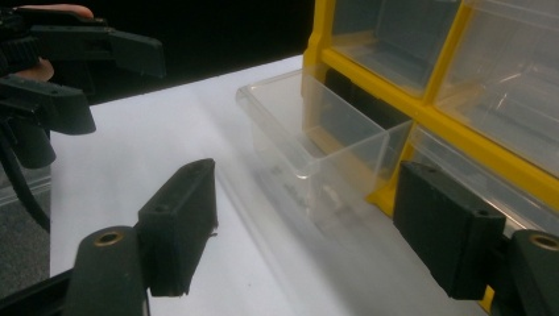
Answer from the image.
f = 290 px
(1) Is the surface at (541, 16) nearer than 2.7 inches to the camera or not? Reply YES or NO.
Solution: NO
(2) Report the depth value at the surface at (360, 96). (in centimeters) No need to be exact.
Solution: Roughly 28 centimeters from the viewpoint.
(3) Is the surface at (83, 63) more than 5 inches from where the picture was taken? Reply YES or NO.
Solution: YES
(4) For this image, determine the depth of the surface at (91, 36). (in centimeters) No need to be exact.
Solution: 19 centimeters, roughly.
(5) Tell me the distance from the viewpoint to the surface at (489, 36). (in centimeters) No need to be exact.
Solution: Depth: 17 centimeters.
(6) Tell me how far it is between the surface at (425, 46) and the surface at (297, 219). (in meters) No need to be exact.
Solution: 0.18 meters
